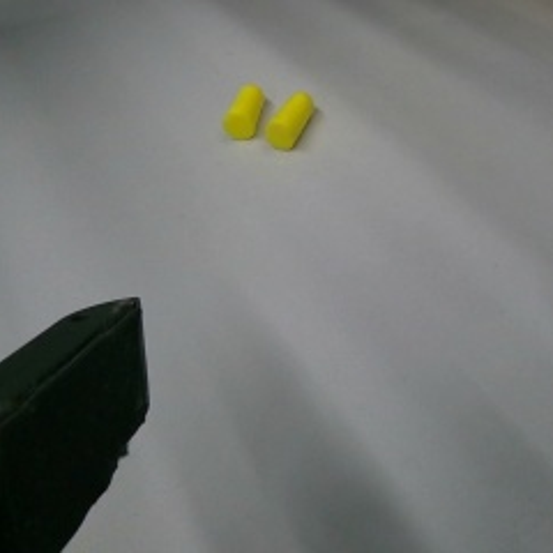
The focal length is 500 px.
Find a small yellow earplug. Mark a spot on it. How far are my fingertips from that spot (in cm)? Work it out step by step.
Where the fingertips would meet: at (377, 305), depth ≈ 11.2 cm
Small yellow earplug: at (286, 127), depth ≈ 18.7 cm
Ahead = object depth - fingertip depth = 18.7 - 11.2 = 7.5 cm
Right of the fingertips ≈ -2.8 cm
Down from the fingertips ≈ -6.2 cm
Straight-line distance = sqrt(ahead^2 + right^2 + down^2) = sqrt(7.5^2 + (-2.8)^2 + (-6.2)^2) = 10.1 cm
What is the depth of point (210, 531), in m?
0.120
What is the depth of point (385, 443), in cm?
12.6
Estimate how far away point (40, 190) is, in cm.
20.1
